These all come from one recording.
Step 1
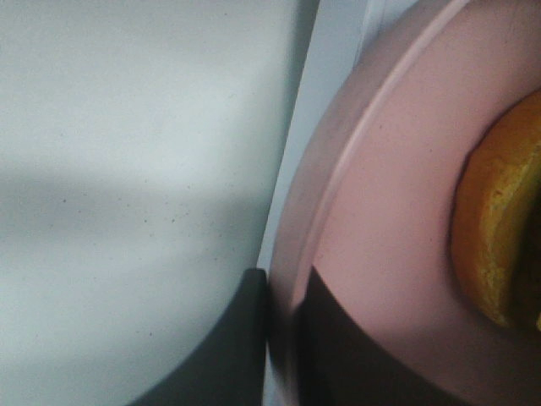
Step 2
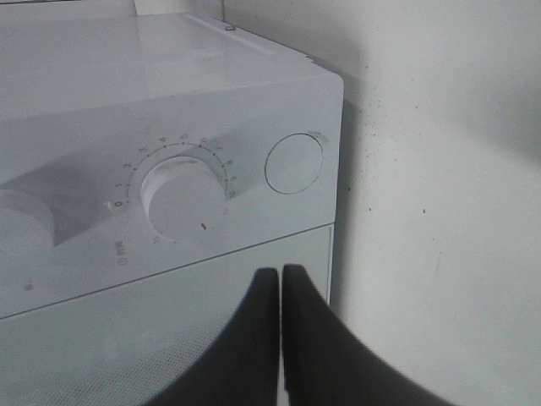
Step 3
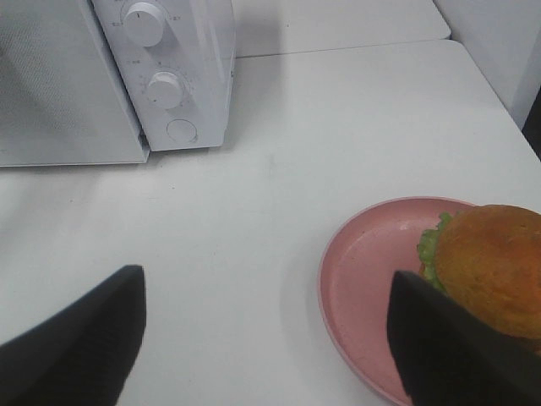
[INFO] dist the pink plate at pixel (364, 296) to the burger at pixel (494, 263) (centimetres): 12
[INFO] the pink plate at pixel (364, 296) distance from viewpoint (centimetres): 38
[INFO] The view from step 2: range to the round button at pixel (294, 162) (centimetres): 23
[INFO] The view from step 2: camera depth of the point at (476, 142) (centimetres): 17
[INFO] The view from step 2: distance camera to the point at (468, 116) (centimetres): 17
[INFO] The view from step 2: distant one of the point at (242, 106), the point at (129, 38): point at (129, 38)
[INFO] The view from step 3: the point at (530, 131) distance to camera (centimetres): 56
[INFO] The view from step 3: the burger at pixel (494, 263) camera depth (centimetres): 30
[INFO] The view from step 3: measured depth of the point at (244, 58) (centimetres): 69
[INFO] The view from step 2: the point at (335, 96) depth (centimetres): 22
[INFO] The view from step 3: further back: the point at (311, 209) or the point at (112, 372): point at (311, 209)
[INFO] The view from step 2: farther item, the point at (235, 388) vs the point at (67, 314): point at (67, 314)
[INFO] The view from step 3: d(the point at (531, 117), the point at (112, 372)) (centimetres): 61
